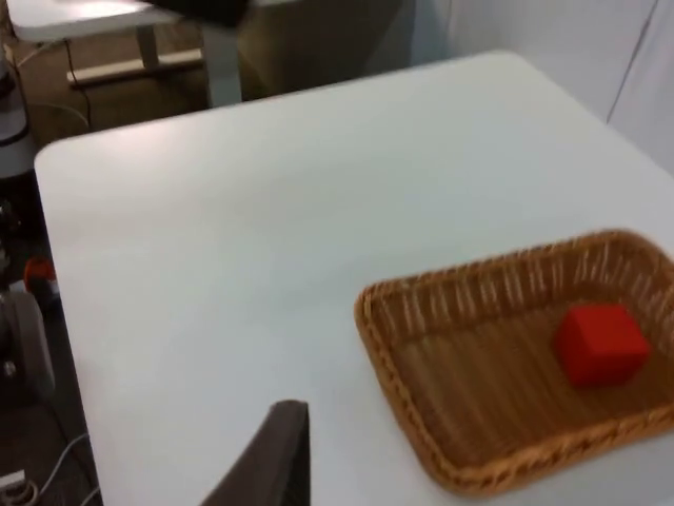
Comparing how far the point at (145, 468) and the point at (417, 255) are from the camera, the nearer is the point at (145, 468).
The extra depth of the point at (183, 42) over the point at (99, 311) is 1847 mm.
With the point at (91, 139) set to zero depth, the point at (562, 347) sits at -213 mm.
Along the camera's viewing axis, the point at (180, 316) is 592 mm out.
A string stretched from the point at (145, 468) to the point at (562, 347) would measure 355 mm.
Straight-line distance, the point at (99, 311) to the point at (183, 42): 2085 mm.
